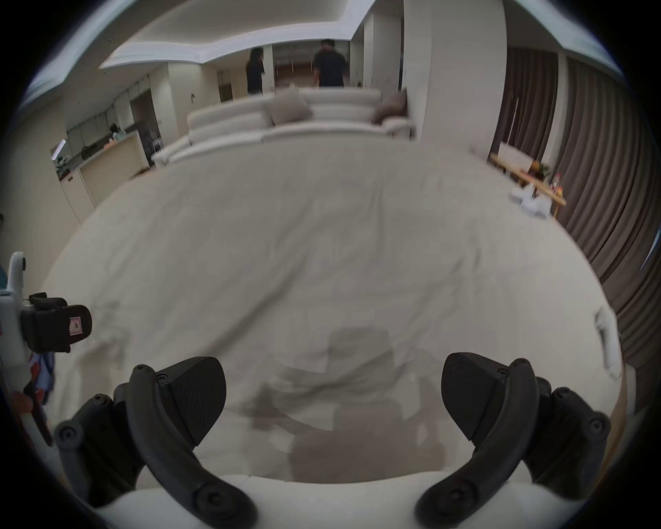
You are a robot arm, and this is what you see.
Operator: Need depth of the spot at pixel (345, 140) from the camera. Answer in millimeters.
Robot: 618
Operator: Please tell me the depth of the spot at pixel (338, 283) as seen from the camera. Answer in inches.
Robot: 7.6
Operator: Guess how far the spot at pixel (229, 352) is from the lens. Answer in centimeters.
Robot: 14.5
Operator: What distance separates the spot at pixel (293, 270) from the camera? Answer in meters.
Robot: 0.206
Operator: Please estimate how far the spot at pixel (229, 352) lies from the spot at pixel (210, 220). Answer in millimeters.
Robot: 224
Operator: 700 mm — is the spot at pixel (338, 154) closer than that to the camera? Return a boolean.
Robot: true
